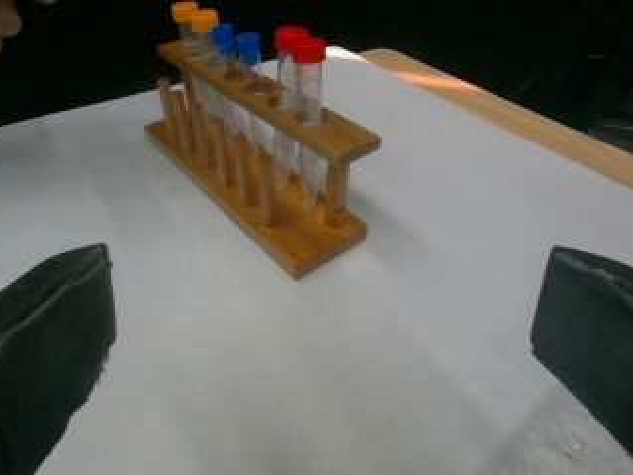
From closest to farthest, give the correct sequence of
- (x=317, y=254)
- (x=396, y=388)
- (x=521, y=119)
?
(x=396, y=388) < (x=317, y=254) < (x=521, y=119)

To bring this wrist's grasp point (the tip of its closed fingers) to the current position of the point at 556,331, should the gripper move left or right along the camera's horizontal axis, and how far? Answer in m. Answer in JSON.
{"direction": "right", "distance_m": 0.045}

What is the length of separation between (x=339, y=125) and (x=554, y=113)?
4.966ft

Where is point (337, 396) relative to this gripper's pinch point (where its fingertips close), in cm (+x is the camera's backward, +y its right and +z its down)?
(-11.9, 1.2, 7.9)

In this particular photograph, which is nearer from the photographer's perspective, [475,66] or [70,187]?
[70,187]

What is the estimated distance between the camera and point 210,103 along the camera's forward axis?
0.36 m

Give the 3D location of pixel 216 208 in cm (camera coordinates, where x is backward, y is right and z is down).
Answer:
(-34.4, -8.2, -2.3)

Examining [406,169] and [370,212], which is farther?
[406,169]

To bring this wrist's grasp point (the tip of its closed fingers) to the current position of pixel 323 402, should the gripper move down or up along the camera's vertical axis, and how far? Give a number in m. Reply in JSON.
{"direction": "down", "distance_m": 0.081}

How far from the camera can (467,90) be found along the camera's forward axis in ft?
1.87

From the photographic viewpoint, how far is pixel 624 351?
7.0cm

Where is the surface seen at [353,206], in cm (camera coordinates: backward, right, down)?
(-35.2, 2.9, -2.5)

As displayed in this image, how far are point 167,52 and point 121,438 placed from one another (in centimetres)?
31.2

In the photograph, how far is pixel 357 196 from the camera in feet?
1.19

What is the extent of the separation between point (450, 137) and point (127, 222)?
0.31 meters

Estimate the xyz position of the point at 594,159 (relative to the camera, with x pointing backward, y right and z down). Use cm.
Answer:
(-45.3, 27.6, -7.8)

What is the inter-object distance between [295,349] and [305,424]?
0.147ft

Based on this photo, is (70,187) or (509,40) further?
(509,40)

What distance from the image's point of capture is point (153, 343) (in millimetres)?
250

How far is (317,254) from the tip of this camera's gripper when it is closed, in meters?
0.18

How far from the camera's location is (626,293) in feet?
0.23

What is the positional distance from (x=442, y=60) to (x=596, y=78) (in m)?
0.49

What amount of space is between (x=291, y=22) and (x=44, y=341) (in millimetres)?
1497

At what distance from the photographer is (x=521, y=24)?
1349 mm

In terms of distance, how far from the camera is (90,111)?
0.46 metres

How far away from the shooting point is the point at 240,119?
0.34 metres

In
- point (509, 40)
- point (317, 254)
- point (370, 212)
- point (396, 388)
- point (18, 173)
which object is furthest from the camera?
point (509, 40)
